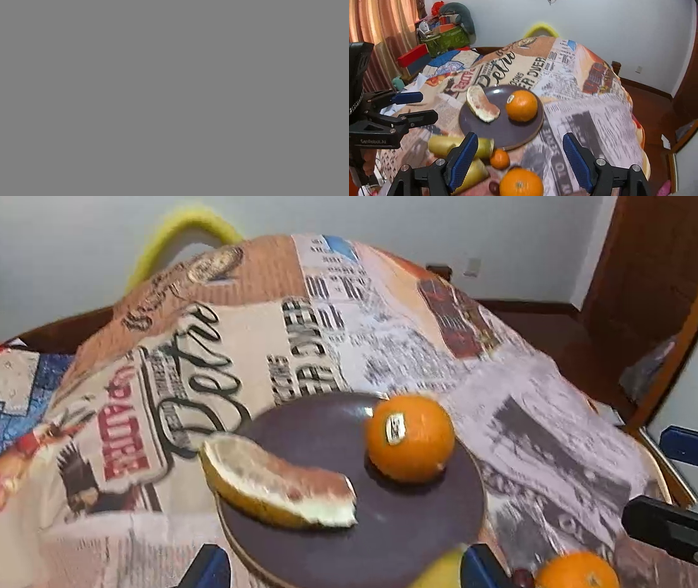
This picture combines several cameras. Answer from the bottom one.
### I'd like the real length of the pomelo wedge at 277,488, please.
about 0.112 m

### Give me the depth of the stickered orange at 410,438.
about 0.263 m

### Of the newspaper-print cloth at 282,345 and the pomelo wedge at 277,488, which sits deeper in the scene?
the newspaper-print cloth

### How wide does the hand have to open to take the stickered orange at 410,438?
about 0.066 m

